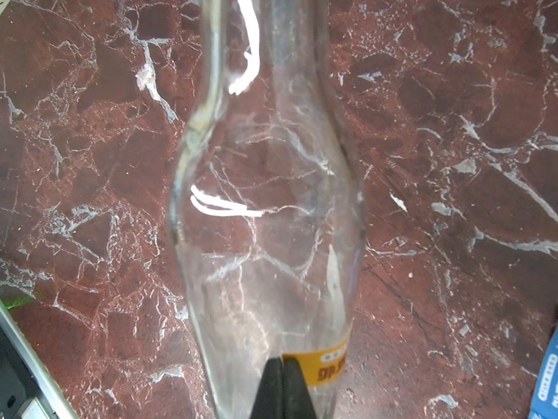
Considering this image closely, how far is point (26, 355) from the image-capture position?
0.28m

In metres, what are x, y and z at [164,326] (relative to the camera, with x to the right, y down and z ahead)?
(-0.095, 0.090, 0.251)

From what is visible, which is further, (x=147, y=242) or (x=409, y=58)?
(x=147, y=242)

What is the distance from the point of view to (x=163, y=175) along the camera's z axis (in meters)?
0.27

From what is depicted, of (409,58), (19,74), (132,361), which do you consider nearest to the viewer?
(409,58)

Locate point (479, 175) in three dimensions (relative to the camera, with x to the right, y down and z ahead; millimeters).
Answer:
(137, -22, 204)

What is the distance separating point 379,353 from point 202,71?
0.26 metres

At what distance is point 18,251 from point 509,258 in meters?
0.42

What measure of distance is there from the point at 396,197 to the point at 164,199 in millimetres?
192

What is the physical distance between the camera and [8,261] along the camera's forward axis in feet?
0.99

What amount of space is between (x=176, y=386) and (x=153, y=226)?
0.403 ft

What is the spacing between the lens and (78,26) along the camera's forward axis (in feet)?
1.03

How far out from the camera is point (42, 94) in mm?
316

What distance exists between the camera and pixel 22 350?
0.28 m

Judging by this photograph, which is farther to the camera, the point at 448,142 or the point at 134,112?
the point at 134,112

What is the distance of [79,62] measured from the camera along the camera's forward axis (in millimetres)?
307

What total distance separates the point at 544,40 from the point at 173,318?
1.095 ft

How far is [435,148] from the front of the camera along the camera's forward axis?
213 mm

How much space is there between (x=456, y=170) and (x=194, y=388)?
0.812 ft

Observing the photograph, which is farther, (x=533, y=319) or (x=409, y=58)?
(x=409, y=58)

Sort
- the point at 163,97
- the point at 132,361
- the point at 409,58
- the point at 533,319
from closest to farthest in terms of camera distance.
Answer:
the point at 533,319
the point at 409,58
the point at 132,361
the point at 163,97

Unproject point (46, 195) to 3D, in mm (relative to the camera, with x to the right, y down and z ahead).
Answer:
(-231, -13, 299)

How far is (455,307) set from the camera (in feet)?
0.65
